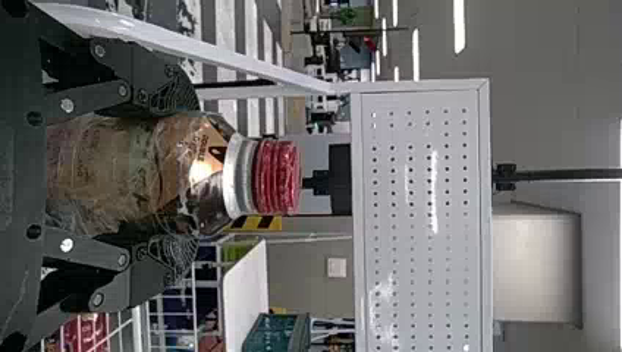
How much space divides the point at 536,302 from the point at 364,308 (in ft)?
7.029

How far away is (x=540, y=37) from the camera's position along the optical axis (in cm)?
230.0

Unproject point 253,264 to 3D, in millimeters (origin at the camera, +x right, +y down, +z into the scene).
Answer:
(-269, 417, 1470)

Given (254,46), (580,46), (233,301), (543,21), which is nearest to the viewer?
(233,301)

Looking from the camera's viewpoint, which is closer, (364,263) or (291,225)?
(364,263)

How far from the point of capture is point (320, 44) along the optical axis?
8.991m

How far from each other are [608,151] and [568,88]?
512 mm

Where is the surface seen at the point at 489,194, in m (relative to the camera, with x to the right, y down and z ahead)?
(0.248, 0.027, 0.439)

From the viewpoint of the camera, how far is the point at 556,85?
2.131m

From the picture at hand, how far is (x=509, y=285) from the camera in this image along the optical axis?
201.5cm

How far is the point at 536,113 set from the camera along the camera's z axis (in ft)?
7.629

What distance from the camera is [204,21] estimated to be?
2883 mm

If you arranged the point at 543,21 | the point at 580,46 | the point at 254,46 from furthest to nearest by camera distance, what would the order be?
the point at 254,46
the point at 543,21
the point at 580,46

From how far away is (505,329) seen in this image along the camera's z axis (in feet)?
9.264

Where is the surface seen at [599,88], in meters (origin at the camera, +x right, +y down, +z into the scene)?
(1.648, -0.493, 1.801)

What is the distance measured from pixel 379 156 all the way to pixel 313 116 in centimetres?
856.3

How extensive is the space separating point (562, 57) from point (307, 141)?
1.778 metres

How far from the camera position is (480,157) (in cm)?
43.9

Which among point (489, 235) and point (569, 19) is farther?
point (569, 19)

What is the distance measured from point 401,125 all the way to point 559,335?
102.97 inches

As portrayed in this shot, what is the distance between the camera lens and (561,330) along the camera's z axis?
2.152 metres

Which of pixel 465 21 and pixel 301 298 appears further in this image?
pixel 465 21

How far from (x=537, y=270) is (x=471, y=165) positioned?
206.7 cm
